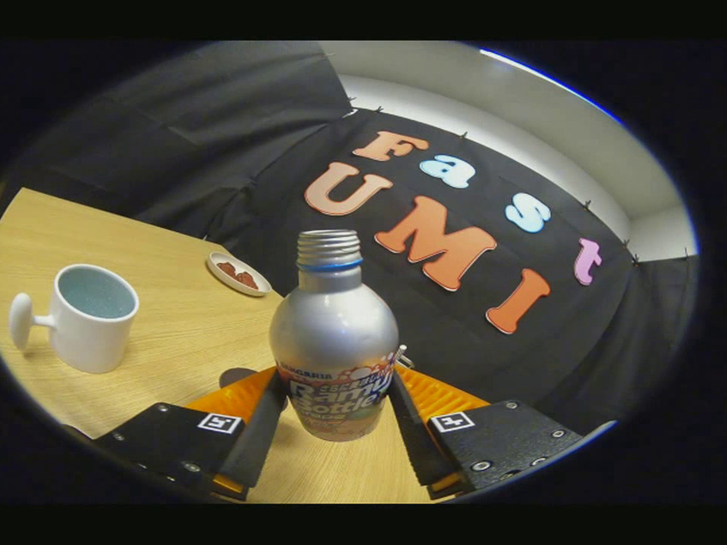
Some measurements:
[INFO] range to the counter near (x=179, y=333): 27.1 centimetres
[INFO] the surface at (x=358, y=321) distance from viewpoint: 10.5 centimetres
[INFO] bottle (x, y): (x=335, y=341)
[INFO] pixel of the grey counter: not in frame
